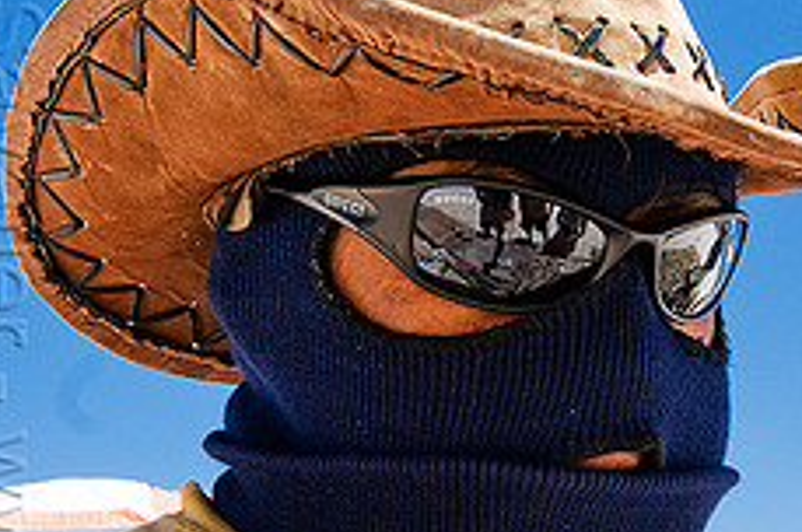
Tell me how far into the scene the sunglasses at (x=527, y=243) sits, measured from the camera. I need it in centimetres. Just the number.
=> 61.4
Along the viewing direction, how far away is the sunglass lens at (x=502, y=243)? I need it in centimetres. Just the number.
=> 61.1
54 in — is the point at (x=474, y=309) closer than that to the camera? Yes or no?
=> yes
